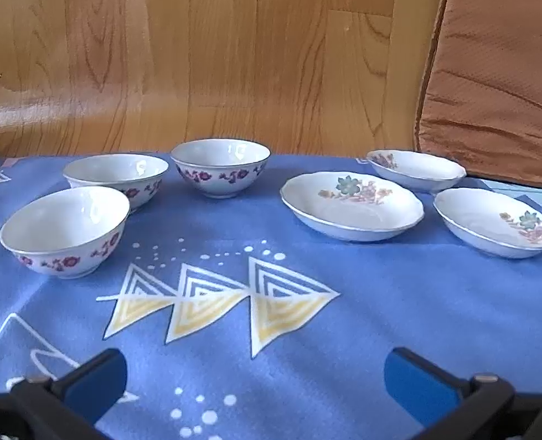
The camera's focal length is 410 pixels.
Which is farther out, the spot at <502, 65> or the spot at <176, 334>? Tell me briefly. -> Looks like the spot at <502, 65>.
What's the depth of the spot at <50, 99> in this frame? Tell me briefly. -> The depth is 0.532 metres.
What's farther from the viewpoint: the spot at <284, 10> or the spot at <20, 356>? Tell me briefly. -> It's the spot at <284, 10>.
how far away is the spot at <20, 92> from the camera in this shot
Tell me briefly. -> 0.524 metres or so.
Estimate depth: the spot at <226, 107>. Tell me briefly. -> Estimated at 0.549 metres.
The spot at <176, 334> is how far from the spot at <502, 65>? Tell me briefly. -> About 0.557 metres, straight-line.
